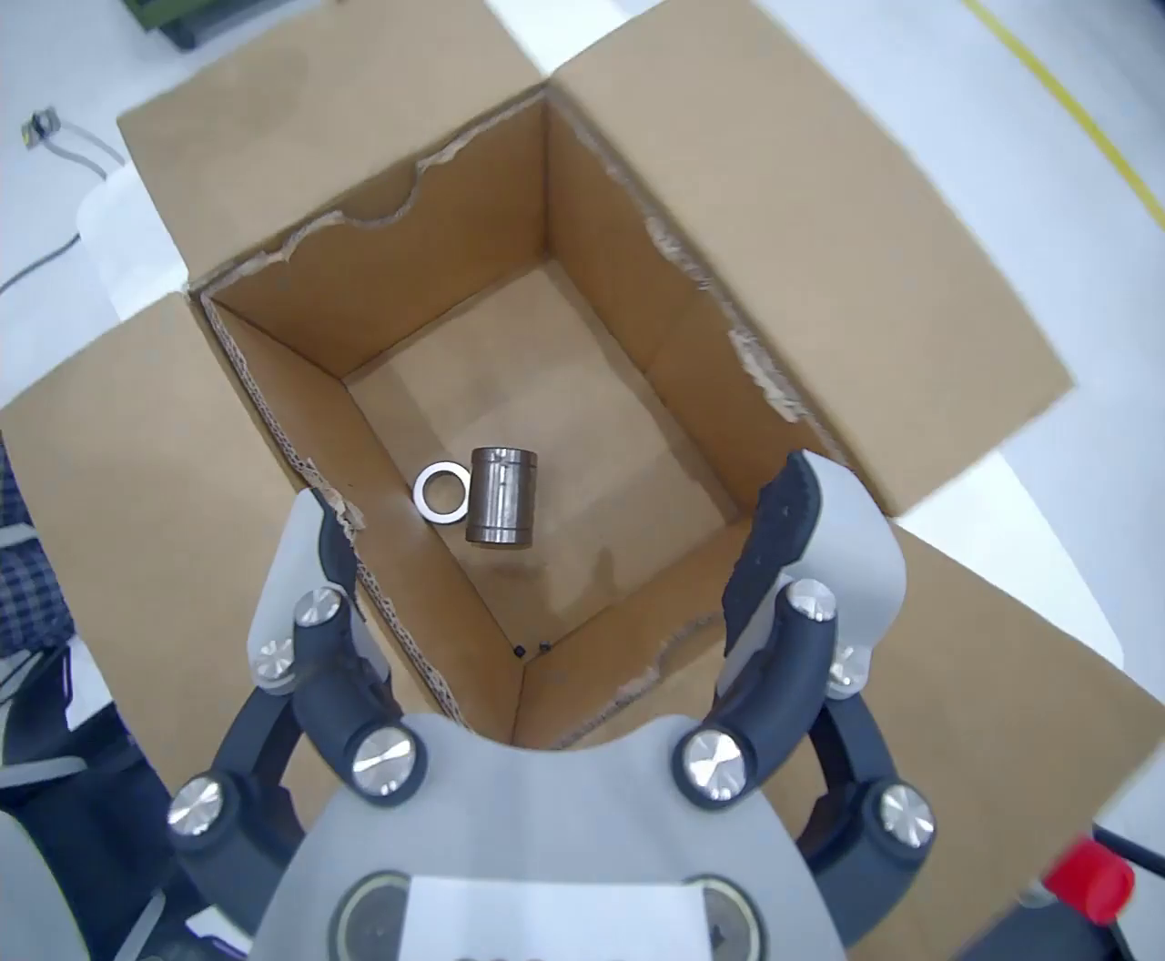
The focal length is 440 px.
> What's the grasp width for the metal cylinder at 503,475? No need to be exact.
47mm.
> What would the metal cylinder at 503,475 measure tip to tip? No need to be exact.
68mm.
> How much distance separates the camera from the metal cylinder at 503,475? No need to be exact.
307mm.
